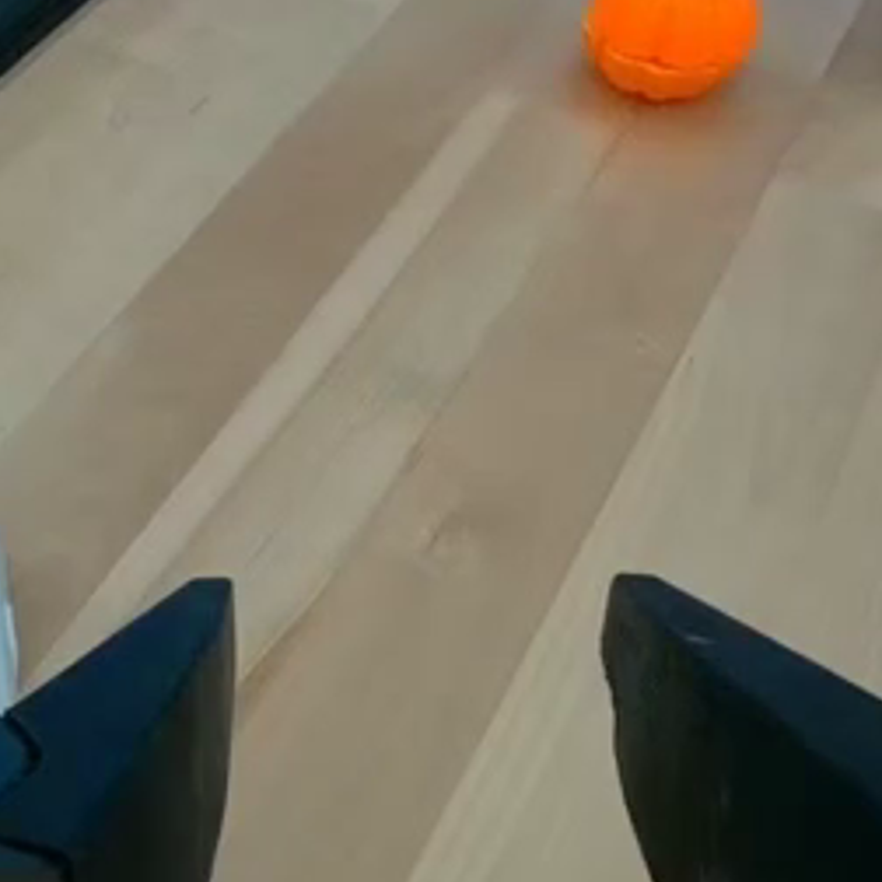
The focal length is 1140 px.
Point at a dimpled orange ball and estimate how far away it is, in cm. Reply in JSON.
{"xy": [677, 1], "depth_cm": 34.6}
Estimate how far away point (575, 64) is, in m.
0.374
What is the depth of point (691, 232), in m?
0.327
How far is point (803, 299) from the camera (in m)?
0.312
